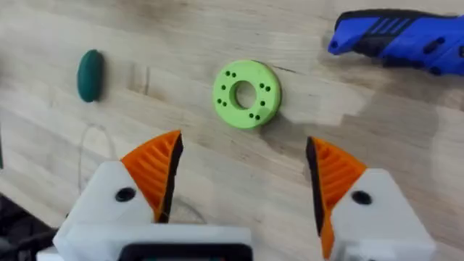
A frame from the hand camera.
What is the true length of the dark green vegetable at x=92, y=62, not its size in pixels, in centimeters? 8.6 centimeters.
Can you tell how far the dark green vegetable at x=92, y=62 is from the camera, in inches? 17.2 inches.
